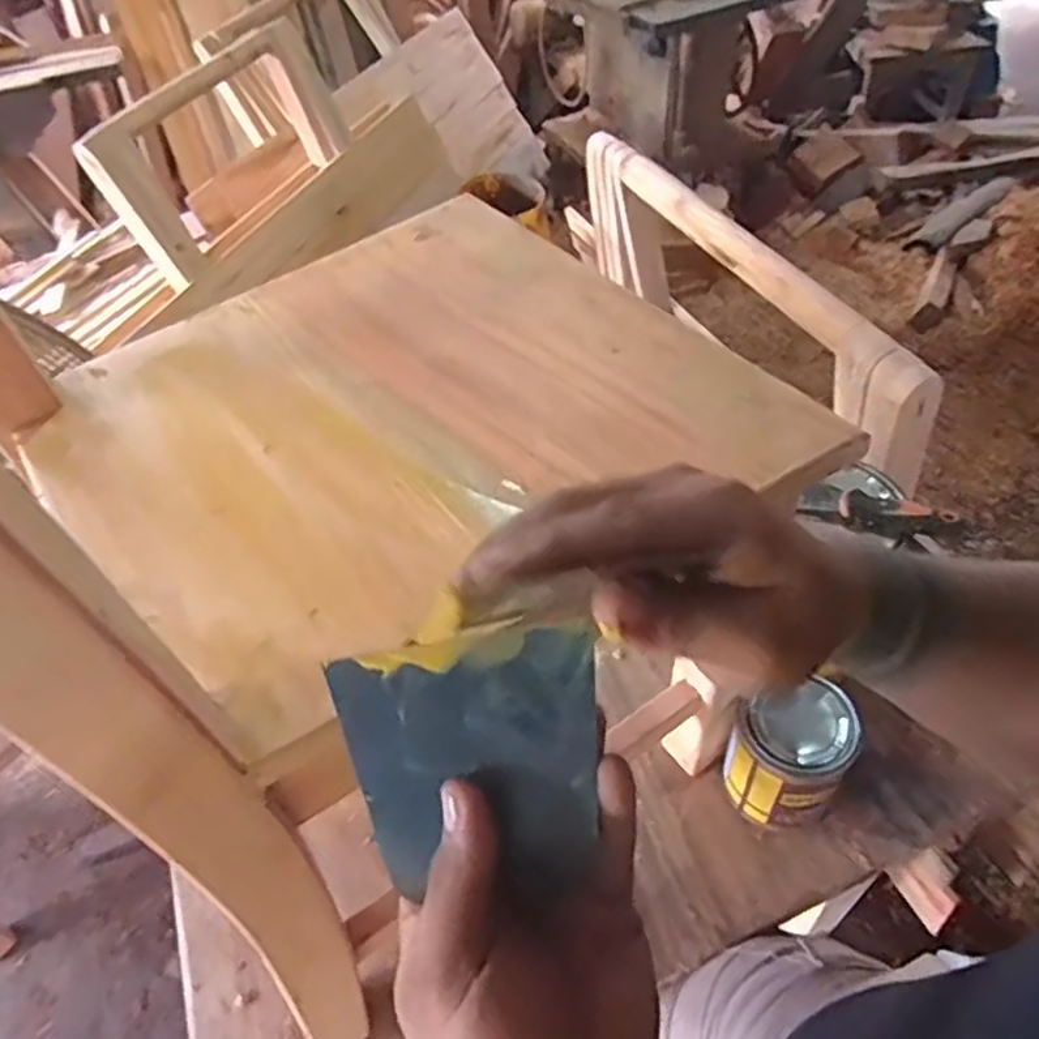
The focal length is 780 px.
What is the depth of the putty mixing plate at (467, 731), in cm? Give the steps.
Endpoints: (541, 626), (541, 893)
Real size: about 10.2 cm
Apparent size = 893 - 626 = 267 px
Depth = focal length * real size / apparent size = 780 * 10.2 / 267 = 29.8 cm
